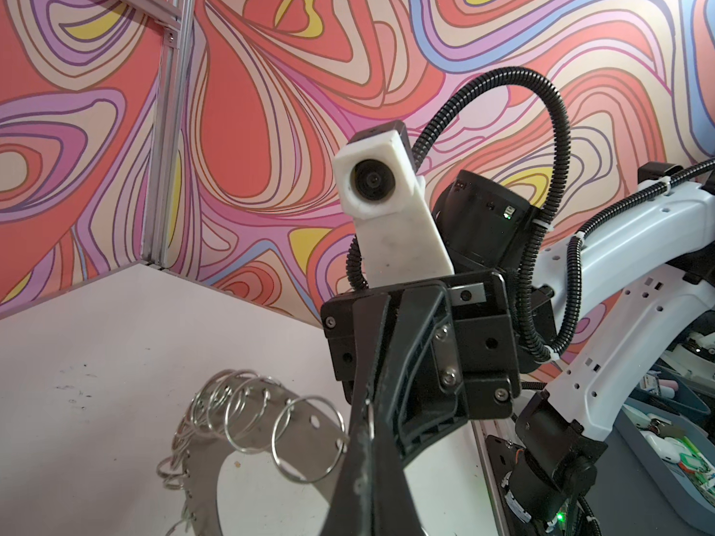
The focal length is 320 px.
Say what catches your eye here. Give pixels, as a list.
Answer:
- keyring (254, 440)

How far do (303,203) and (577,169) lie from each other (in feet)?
1.744

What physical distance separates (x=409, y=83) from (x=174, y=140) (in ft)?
1.614

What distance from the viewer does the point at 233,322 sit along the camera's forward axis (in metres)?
0.610

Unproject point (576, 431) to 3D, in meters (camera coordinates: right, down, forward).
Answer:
(0.247, 0.171, 0.360)

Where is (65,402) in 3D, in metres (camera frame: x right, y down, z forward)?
(-0.334, 0.144, 0.390)

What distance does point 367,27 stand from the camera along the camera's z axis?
567 mm

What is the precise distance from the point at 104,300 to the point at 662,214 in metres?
0.761

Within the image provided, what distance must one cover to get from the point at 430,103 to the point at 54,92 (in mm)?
583

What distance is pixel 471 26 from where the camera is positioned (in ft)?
1.774

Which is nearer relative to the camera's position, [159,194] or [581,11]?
[581,11]

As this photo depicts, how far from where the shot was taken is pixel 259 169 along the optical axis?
2.223 ft

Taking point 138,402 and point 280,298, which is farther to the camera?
point 280,298

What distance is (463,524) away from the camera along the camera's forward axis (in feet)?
1.290

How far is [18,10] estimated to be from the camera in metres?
0.409

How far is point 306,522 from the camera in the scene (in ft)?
1.145

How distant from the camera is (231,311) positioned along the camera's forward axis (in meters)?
0.640

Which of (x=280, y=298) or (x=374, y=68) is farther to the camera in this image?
(x=280, y=298)
